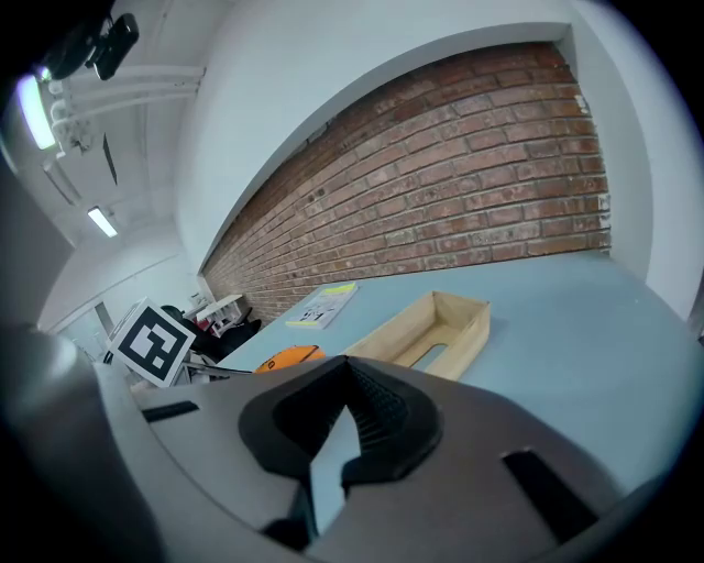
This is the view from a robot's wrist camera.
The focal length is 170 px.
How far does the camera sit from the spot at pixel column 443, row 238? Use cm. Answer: Close to 52.0 centimetres.
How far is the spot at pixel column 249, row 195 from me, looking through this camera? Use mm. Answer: 866 millimetres.
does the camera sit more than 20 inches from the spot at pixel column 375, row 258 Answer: Yes
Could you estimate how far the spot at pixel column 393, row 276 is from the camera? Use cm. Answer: About 67.3 centimetres from the camera.
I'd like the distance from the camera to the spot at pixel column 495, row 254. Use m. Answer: Estimated at 0.444 metres.
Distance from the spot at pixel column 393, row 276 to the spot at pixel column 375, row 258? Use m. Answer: Just about 0.106 metres.
